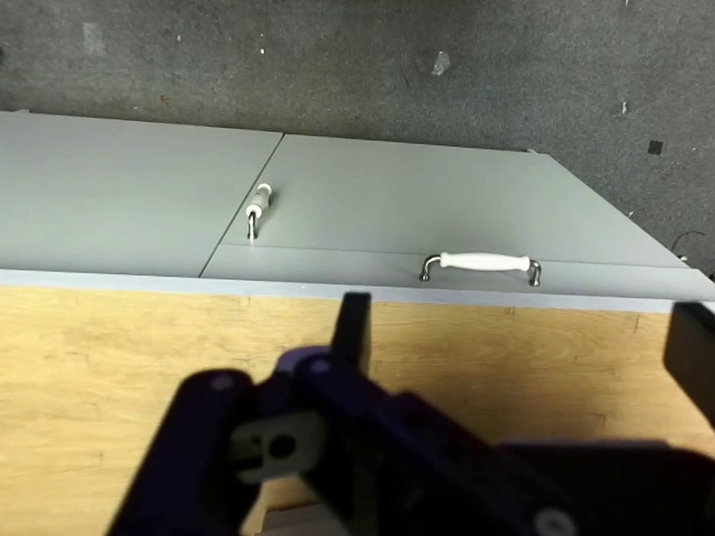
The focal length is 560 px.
Which sits in front relative to the camera, the white handle seen at column 485, row 262 or the spot at column 23, row 305?
=> spot at column 23, row 305
